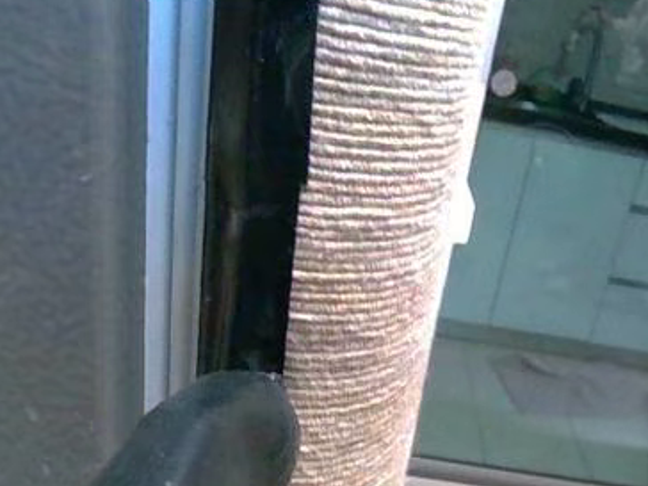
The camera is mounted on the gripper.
### is the surface at (323,16) nearer to camera compared to the surface at (16,413)
Yes.

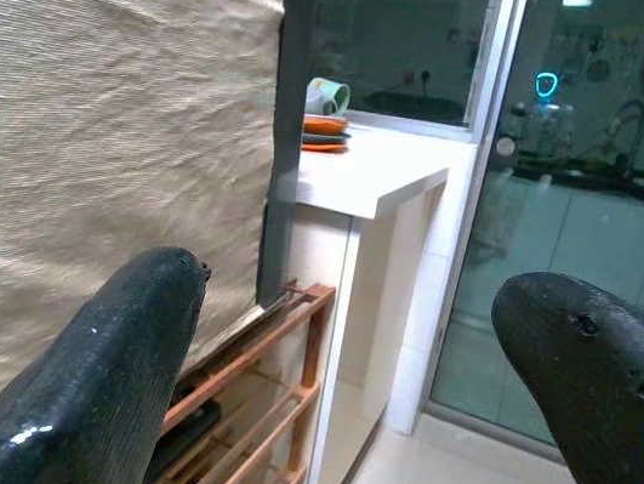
### is the beige cloth located at (98,138) nearer to camera compared to the surface at (264,61)
Yes.

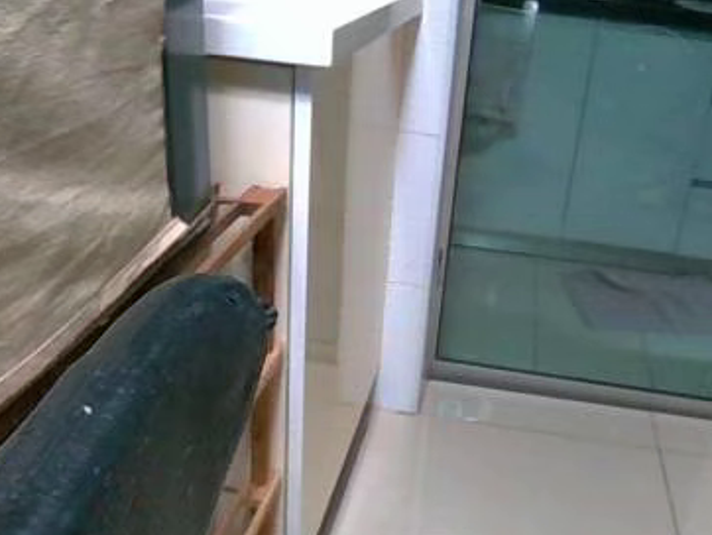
### is the surface at (83,288) nearer to camera compared to the surface at (390,179)
Yes.

